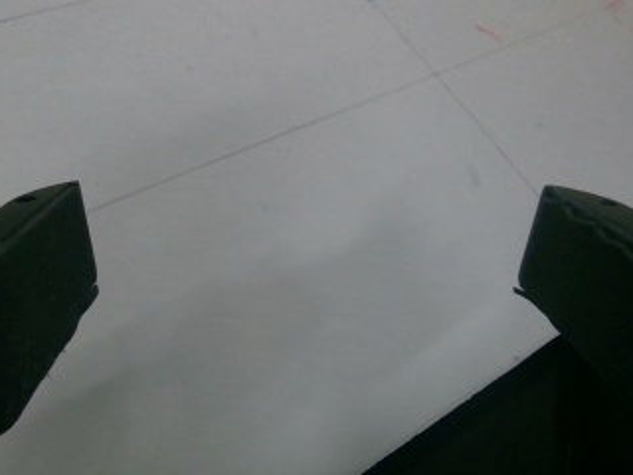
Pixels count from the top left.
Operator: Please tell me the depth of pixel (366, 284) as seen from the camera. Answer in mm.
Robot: 143 millimeters.
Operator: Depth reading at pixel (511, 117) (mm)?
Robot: 187 millimeters.
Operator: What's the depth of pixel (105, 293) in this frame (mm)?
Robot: 124 millimeters.
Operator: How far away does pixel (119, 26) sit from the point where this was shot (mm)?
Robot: 166 millimeters.
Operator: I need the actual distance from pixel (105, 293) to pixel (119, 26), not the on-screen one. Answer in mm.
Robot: 112 millimeters.
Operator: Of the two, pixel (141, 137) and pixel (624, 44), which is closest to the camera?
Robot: Pixel (141, 137).
